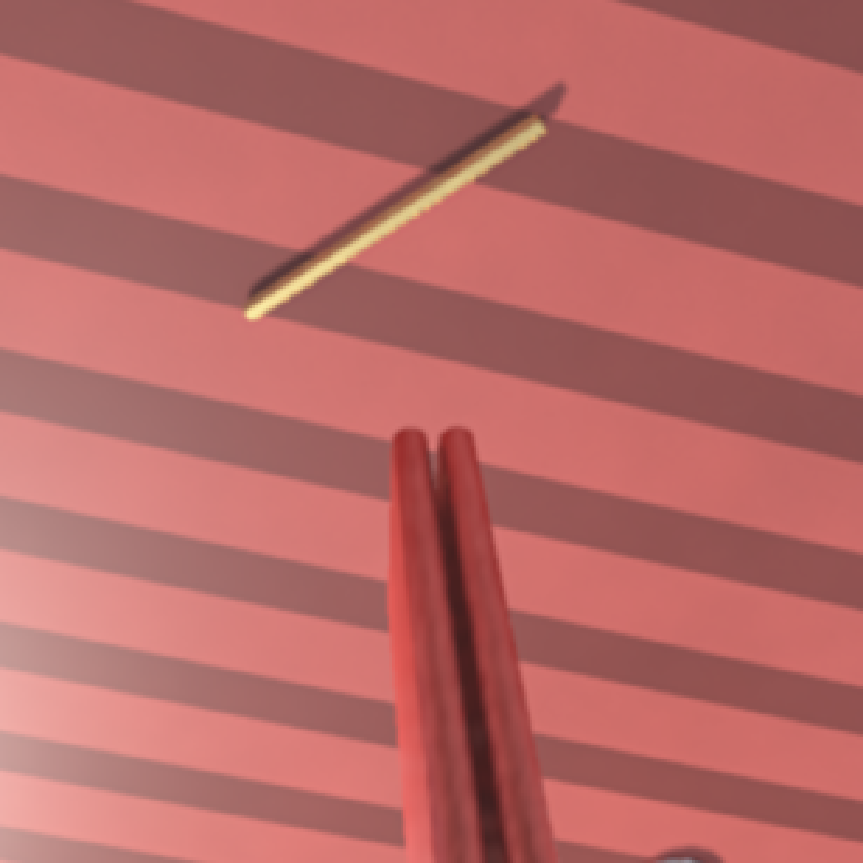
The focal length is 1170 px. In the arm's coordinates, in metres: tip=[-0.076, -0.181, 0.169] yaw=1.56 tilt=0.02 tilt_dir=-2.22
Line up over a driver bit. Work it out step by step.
Driver bit: pixel (396, 217)
Going straight down, the gripper lands at: (392, 187)
Offset right in the image ≈ 0.001 m
Offset up in the image ≈ -0.003 m
Image right, in the arm's axes = (cos(yaw), sin(yaw)) = (cos(1.56), sin(1.56)) = (0.011, 1.000)
Image up, in the arm's axes = (-sin(yaw), cos(yaw)) = (-1.000, 0.011)
Move = offset right * image right + offset up * image up = 0.001 * (0.011, 1.000) + (-0.003) * (-1.000, 0.011) = (0.003, 0.001) m
Target = tip + move = (-0.076, -0.181) + (0.003, 0.001) = (-0.073, -0.180) m
Distance to move = sqrt(0.003^2 + 0.001^2) = 0.003 m
Already lined up (within 0.02 m)? 0.003 < 0.02, so yes
